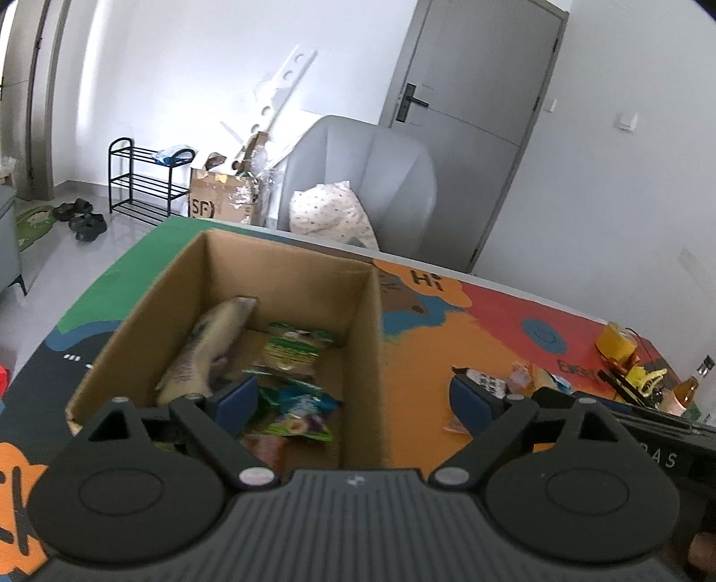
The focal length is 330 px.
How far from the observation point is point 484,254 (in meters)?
2.01

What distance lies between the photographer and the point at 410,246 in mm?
1002

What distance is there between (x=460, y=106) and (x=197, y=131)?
1.55m

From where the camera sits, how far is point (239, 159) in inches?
62.95

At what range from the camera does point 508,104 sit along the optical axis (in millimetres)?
1539

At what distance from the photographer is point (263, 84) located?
148.6 centimetres

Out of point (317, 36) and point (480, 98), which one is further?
point (480, 98)

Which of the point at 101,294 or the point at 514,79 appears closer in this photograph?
the point at 101,294

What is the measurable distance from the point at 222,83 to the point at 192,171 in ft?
1.86

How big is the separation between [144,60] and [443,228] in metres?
2.27

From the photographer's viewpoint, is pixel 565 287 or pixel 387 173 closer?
pixel 387 173

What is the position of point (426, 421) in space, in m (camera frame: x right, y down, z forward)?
(0.066, 0.113, 0.293)

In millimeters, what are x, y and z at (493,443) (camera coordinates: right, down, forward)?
(33, 35, 70)

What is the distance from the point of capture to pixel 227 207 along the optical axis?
5.440 feet

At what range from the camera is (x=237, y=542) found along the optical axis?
40mm

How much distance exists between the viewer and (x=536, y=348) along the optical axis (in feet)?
1.47

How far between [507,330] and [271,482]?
481mm
